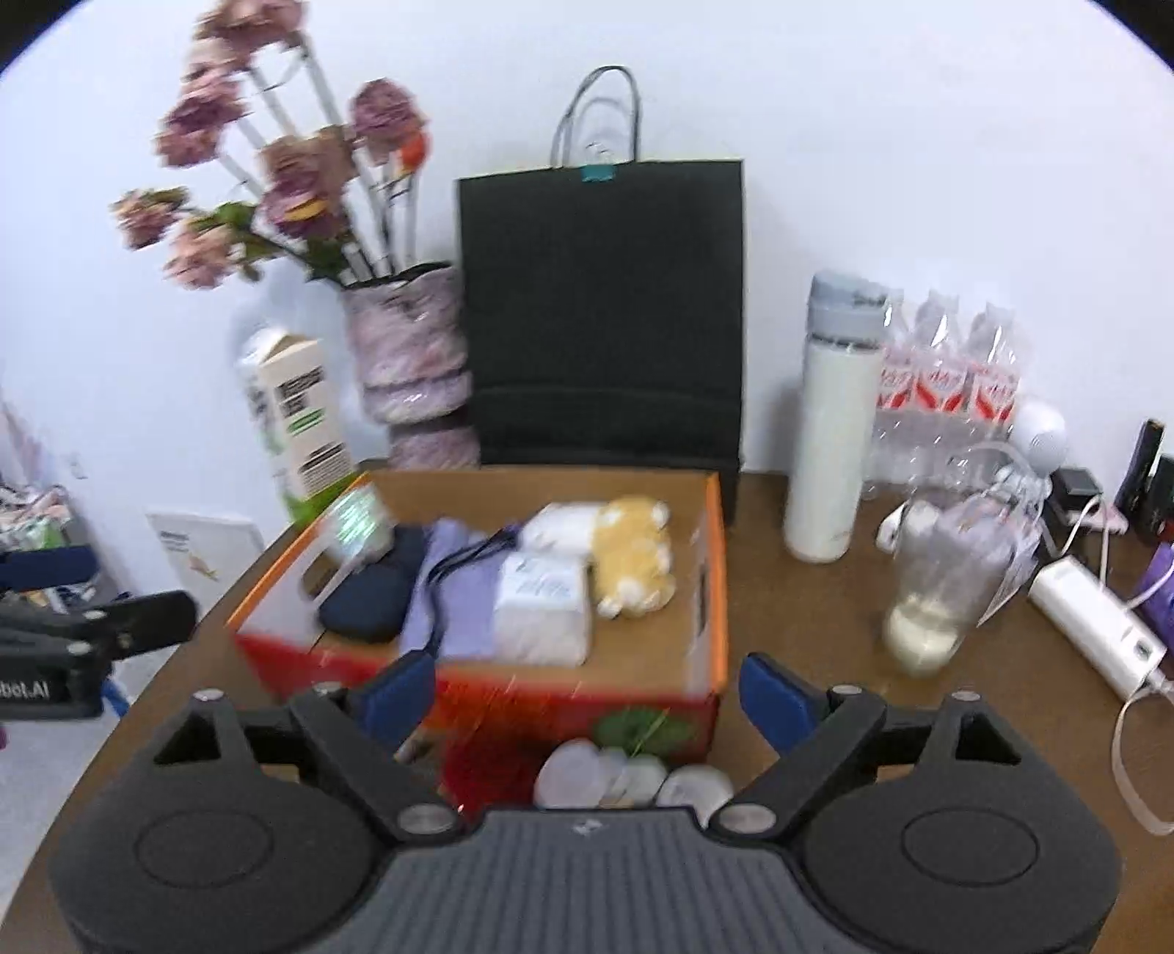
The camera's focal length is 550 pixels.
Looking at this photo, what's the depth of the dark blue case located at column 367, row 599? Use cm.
39.1cm.
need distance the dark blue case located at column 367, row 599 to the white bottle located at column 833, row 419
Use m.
0.377m.
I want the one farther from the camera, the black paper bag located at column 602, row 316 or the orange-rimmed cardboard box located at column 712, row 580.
The black paper bag.
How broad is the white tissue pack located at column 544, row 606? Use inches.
2.6in.
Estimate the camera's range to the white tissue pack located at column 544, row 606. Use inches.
13.9in.
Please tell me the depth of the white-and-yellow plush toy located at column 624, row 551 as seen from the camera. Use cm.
38.9cm.
